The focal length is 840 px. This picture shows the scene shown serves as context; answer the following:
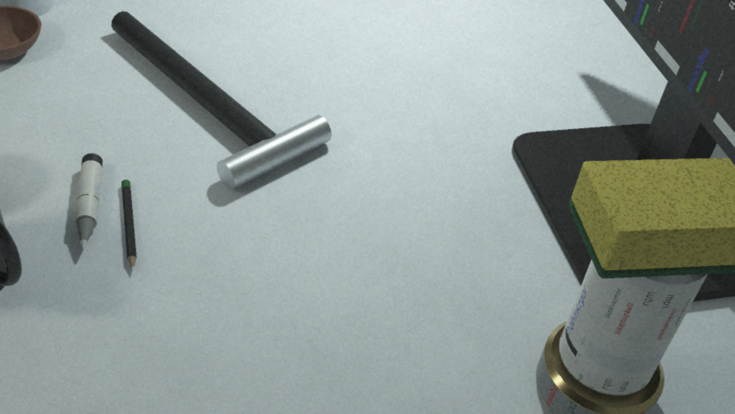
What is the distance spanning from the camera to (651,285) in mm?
494

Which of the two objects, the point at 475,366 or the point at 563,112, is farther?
the point at 563,112

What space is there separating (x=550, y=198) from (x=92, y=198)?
39.4 cm

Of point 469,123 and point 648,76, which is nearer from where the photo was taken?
point 469,123

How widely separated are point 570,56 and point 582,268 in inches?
13.23

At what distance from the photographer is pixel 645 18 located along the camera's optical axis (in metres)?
0.707

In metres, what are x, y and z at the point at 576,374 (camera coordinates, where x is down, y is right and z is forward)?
(0.114, 0.142, 0.574)

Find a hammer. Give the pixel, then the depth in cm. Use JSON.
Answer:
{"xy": [226, 110], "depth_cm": 78.2}

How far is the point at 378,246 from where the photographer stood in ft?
2.314

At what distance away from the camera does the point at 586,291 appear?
1.777 ft

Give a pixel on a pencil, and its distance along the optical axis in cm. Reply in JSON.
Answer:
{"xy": [129, 223], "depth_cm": 69.0}

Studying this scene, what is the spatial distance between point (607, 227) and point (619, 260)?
2.0 cm

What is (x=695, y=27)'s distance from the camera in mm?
643

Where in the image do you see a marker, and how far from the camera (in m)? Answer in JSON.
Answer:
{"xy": [88, 196], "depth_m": 0.693}

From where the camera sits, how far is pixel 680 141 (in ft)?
2.270

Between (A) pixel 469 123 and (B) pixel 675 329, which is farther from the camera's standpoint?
(A) pixel 469 123

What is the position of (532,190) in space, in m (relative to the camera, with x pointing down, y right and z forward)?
(-0.015, 0.150, 0.766)

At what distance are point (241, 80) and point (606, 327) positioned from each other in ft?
1.556

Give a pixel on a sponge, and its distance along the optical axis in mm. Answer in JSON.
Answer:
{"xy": [657, 216], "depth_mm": 470}

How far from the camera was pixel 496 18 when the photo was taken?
3.245ft

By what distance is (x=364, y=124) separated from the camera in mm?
822
